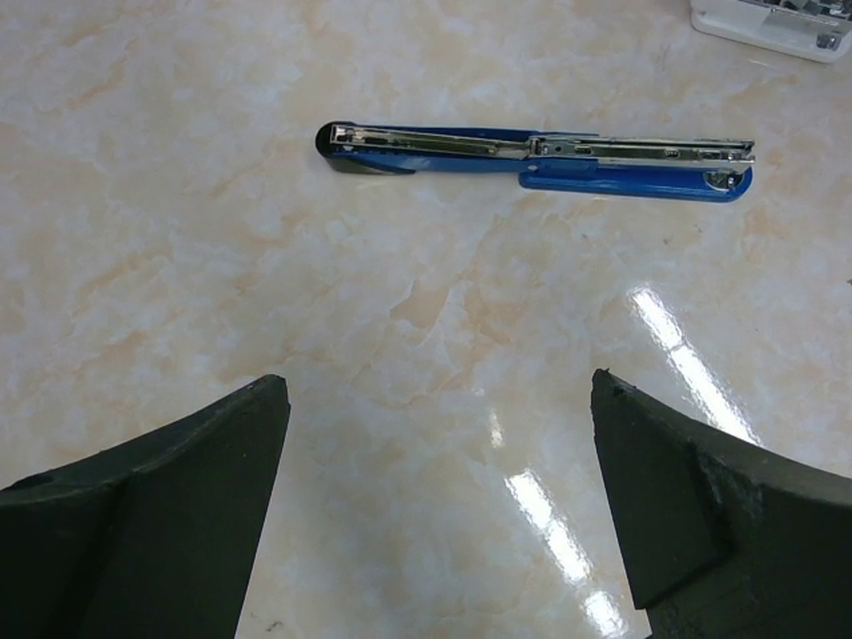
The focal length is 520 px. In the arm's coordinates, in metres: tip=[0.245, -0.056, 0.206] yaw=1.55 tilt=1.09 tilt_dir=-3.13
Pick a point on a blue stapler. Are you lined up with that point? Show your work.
Blue stapler: pixel (675, 169)
Going straight down, the gripper lands at: (460, 415)
Offset right in the picture ≈ 0.143 m
Offset up in the picture ≈ 0.156 m
Picture right, in the arm's axes = (cos(yaw), sin(yaw)) = (cos(1.55), sin(1.55)) = (0.021, 1.000)
Picture up, in the arm's axes = (-sin(yaw), cos(yaw)) = (-1.000, 0.021)
Move = offset right × picture right + offset up × picture up = 0.143 × (0.021, 1.000) + 0.156 × (-1.000, 0.021) = (-0.153, 0.146) m
New position = tip + move = (0.245, -0.056) + (-0.153, 0.146) = (0.092, 0.090) m
Distance to move = √((-0.153)² + 0.146²) = 0.211 m
Lined up (within 0.02 m)? 0.211 ≥ 0.02, so no
